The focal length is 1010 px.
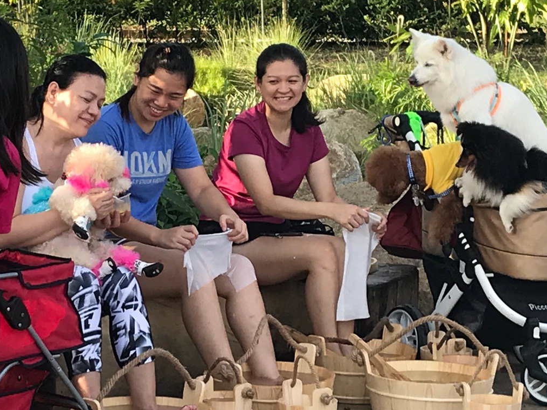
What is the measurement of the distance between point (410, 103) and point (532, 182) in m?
5.09

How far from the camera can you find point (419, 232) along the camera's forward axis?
17.0ft

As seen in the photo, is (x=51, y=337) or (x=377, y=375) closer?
(x=51, y=337)

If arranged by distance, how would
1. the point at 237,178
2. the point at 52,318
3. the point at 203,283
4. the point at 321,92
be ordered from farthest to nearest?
the point at 321,92 > the point at 237,178 > the point at 203,283 > the point at 52,318

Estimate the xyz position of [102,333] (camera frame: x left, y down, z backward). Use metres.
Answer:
(0.70, 0.52, -4.09)

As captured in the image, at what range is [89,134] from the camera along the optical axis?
169 inches

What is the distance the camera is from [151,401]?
377cm

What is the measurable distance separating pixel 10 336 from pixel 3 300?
0.41 ft

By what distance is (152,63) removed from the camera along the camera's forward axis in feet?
14.1

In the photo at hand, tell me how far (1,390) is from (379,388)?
5.37 feet

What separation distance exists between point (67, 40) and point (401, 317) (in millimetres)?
3283

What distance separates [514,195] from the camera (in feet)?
14.9

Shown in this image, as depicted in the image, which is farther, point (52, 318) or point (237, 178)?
point (237, 178)

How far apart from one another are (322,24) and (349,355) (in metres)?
14.8

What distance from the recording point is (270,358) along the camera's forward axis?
4285mm

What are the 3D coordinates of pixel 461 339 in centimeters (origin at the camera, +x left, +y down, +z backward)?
(-87, 62, -468)

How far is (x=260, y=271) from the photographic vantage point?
15.4ft

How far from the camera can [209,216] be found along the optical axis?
454cm

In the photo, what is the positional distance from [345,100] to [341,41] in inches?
349

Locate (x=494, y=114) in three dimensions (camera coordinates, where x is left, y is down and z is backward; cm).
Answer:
(-136, -56, -622)

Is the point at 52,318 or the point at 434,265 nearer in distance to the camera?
the point at 52,318

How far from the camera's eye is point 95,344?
3.53 meters

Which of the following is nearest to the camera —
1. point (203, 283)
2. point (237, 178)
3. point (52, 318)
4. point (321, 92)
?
point (52, 318)
